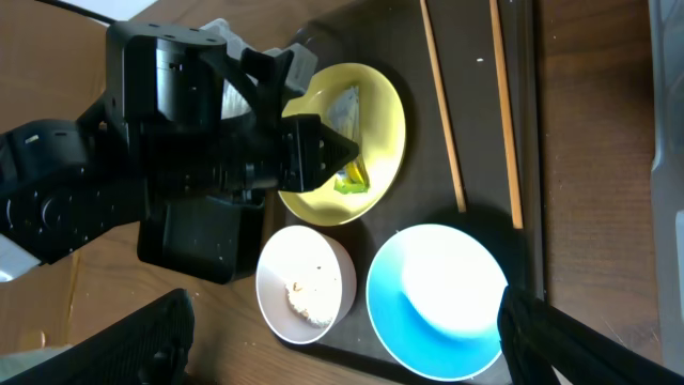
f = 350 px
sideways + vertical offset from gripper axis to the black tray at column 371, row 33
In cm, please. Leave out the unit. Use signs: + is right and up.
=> (3.5, 7.1)
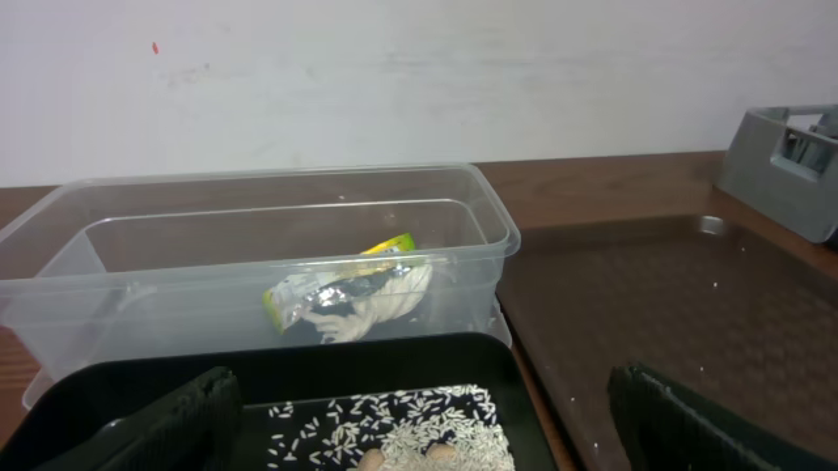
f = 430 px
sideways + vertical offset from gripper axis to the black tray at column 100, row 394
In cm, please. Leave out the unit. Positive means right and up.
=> (-18.9, -12.0)
